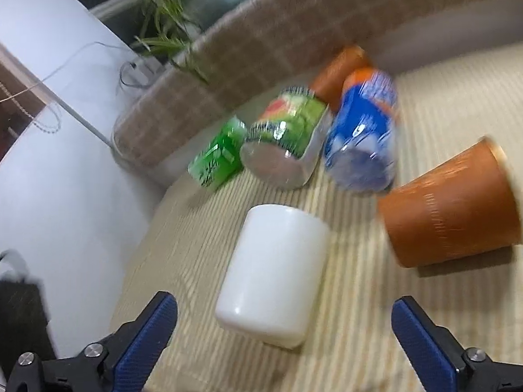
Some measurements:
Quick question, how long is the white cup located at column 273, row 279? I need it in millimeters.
99
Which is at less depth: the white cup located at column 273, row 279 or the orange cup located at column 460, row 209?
orange cup
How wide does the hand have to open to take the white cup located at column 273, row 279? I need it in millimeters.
69
